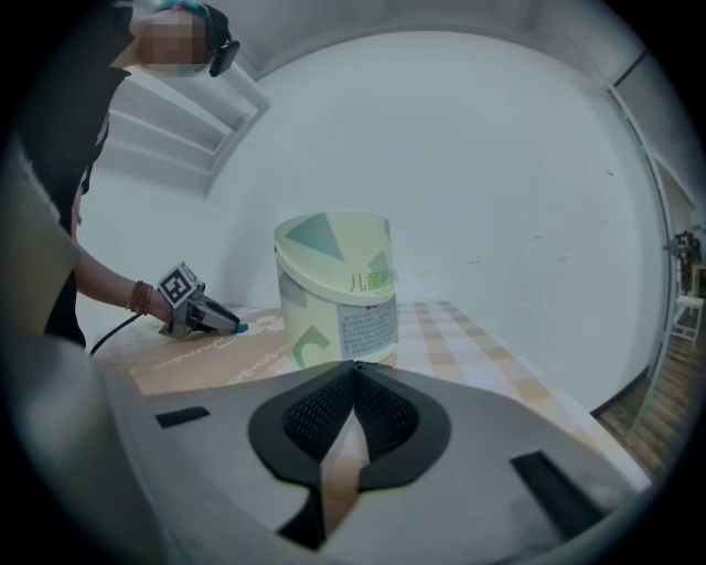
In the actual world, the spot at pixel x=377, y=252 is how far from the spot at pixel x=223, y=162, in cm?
Approximately 119.3 cm.
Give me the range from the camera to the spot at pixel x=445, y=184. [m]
It's roughly 0.457 m from the lens.
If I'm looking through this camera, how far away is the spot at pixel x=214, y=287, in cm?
76.7 cm or so.
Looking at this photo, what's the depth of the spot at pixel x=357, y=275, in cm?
That's 18.1 cm.
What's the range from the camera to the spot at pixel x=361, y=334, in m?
The depth is 0.185 m.
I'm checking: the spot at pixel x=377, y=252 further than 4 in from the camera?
Yep.
